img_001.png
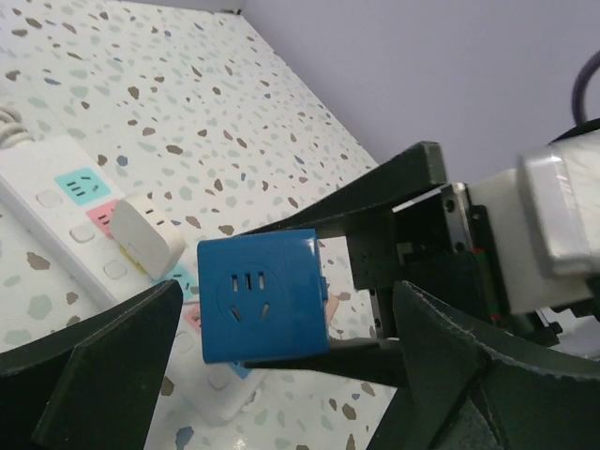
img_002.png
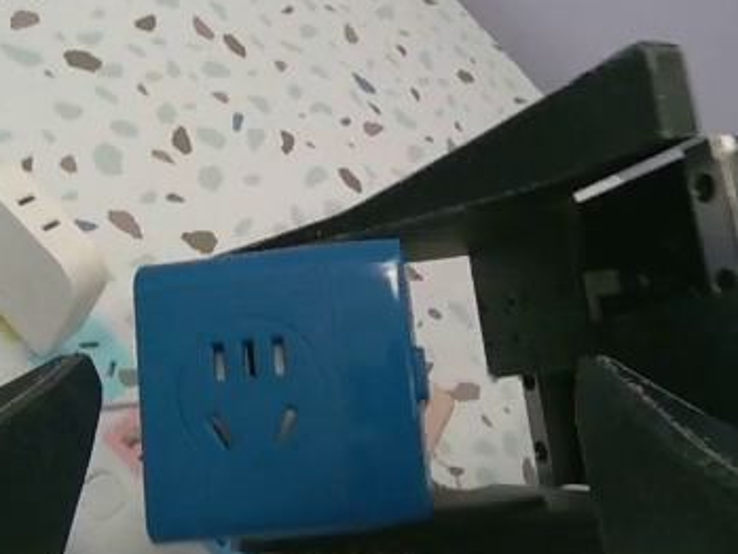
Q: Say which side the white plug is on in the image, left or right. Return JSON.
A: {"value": "left"}
